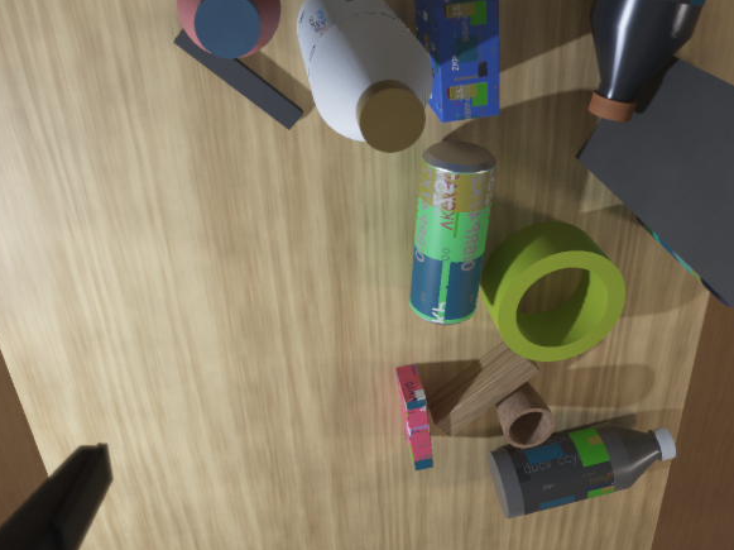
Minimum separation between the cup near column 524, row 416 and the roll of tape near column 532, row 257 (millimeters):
48 mm
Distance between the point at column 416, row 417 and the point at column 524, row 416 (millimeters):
116 mm
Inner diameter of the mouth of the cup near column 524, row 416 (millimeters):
38 mm
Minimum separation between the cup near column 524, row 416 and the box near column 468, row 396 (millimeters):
7 mm
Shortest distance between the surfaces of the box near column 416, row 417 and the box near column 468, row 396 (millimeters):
6 mm
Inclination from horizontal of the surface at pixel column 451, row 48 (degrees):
0°
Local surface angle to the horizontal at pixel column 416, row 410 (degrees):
0°
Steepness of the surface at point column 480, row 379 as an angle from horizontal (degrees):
89°
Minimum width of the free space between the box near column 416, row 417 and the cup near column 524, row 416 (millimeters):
64 mm
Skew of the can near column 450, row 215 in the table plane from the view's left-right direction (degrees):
87°
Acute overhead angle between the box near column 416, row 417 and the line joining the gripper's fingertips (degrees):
82°
